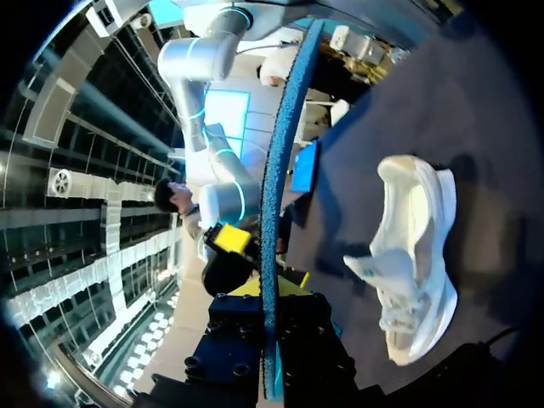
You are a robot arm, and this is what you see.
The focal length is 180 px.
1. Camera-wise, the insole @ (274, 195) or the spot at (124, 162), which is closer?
Should be the insole @ (274, 195).
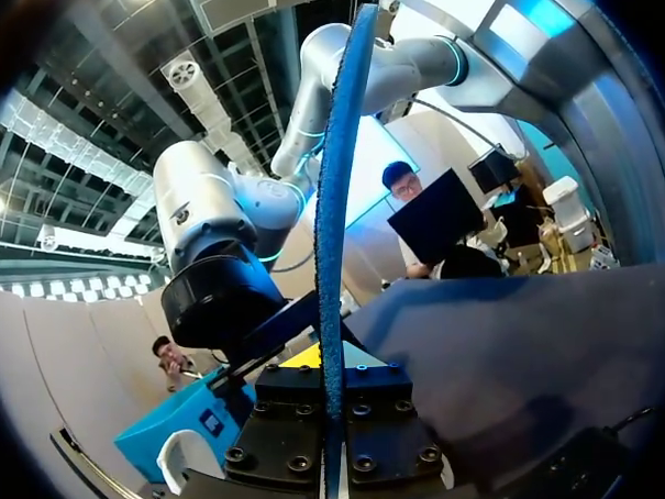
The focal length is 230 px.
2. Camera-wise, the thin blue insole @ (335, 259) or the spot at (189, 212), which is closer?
Should be the thin blue insole @ (335, 259).
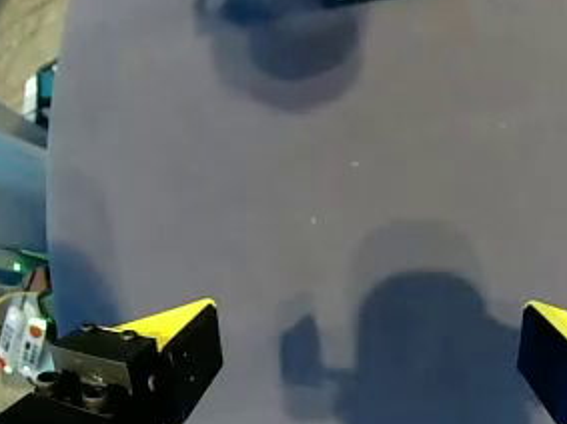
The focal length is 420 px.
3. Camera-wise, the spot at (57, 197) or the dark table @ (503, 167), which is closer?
Should be the dark table @ (503, 167).
